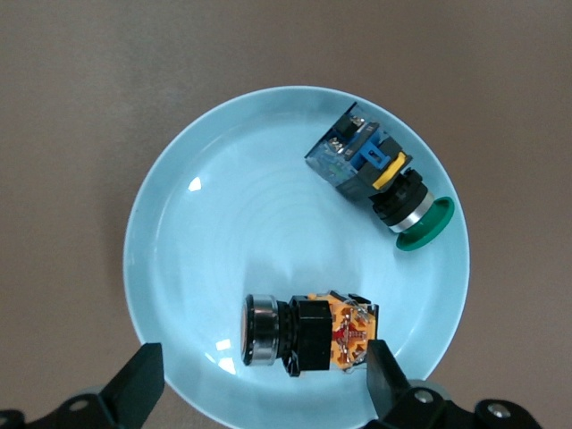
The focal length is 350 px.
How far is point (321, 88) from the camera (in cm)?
18.6
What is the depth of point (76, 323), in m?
0.181
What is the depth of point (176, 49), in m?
0.198
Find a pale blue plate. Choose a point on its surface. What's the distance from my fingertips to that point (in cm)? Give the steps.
Where the fingertips would meet: at (267, 349), depth ≈ 16.4 cm
Pale blue plate: at (233, 219), depth ≈ 19.3 cm
Ahead = object depth − fingertip depth = 19.3 − 16.4 = 2.9 cm
Right of the fingertips ≈ -2.0 cm
Down from the fingertips ≈ -6.2 cm
Straight-line distance = √(ahead² + right² + down²) = √(2.9² + (-2.0)² + (-6.2)²) = 7.1 cm
